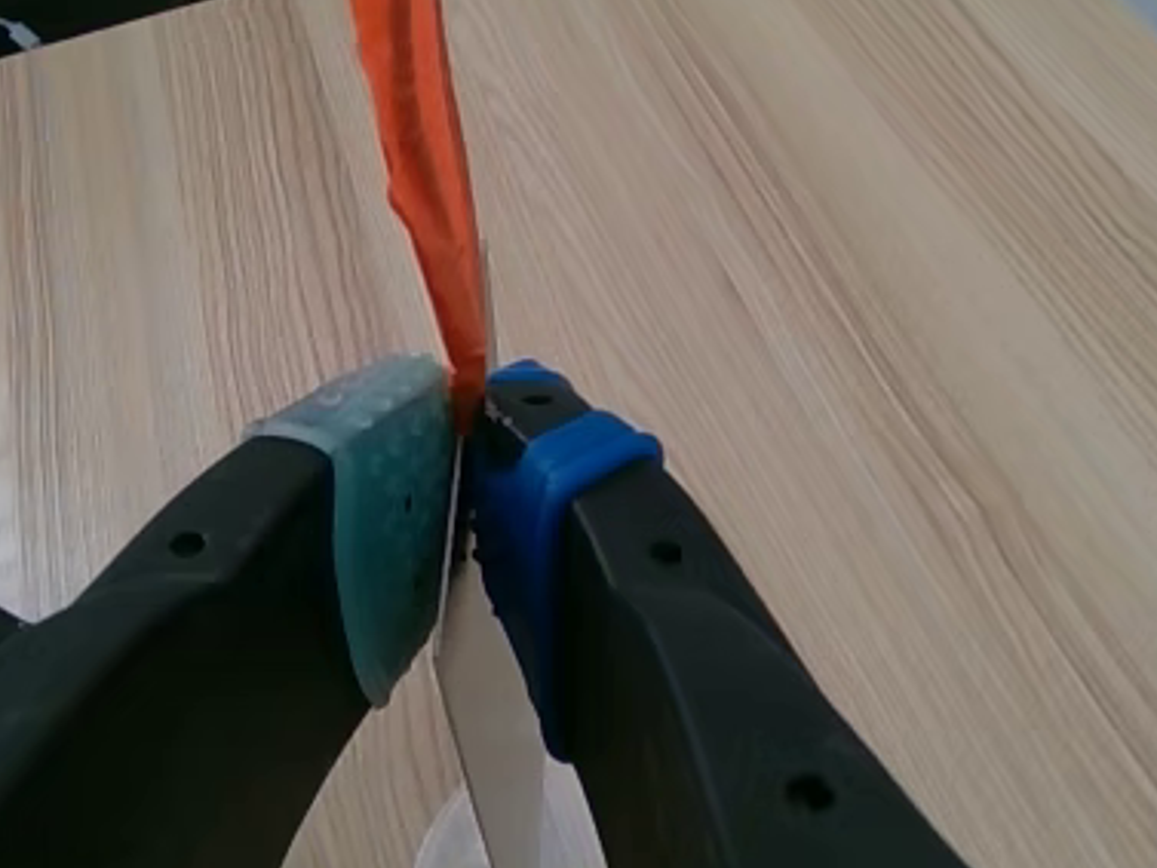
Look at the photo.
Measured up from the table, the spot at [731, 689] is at 0.32 meters.
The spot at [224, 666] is 0.31 meters above the table.
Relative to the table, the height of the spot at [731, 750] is 0.32 meters.
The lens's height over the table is 0.39 meters.
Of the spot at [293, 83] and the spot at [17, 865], the spot at [17, 865] is higher.
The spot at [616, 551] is 0.31 meters above the table.
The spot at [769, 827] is 0.32 meters above the table.
